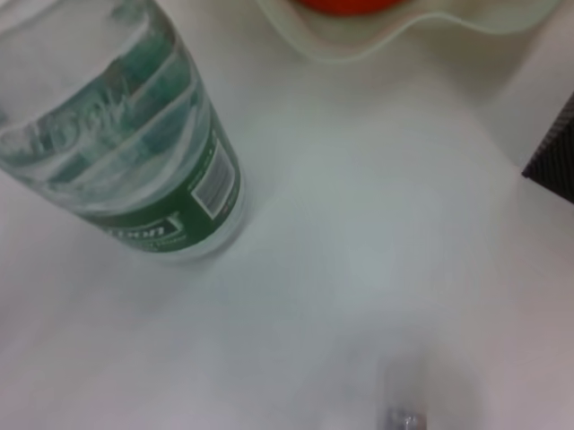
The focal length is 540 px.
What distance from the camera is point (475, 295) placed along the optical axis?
0.223 meters

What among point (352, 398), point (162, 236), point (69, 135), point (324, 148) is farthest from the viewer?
point (324, 148)

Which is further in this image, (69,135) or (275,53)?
(275,53)

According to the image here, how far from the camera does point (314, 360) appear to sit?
0.722 ft

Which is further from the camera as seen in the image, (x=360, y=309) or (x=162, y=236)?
(x=360, y=309)

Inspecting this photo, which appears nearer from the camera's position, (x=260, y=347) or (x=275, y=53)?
(x=260, y=347)

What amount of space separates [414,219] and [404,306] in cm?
3.8

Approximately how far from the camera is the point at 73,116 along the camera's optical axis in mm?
123

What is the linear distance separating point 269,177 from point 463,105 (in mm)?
95

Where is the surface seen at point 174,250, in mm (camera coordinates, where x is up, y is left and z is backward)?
(-13, 44, -200)

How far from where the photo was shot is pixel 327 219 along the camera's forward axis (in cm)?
23.9

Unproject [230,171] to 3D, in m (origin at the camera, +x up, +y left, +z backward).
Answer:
(0.016, 0.023, -0.197)

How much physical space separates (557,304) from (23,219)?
0.764 feet

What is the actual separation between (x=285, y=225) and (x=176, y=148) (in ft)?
0.311

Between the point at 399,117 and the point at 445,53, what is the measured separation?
0.040m

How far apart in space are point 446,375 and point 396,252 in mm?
53

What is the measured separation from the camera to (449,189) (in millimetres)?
238

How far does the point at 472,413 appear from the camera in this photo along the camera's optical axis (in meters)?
0.209

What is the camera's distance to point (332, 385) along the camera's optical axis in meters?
0.217

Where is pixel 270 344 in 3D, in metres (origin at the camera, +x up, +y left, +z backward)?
(-0.053, 0.009, -0.224)

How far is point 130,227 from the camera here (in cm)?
17.1

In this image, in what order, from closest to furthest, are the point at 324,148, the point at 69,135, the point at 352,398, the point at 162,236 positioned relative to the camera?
the point at 69,135 < the point at 162,236 < the point at 352,398 < the point at 324,148

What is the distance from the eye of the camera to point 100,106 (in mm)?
125
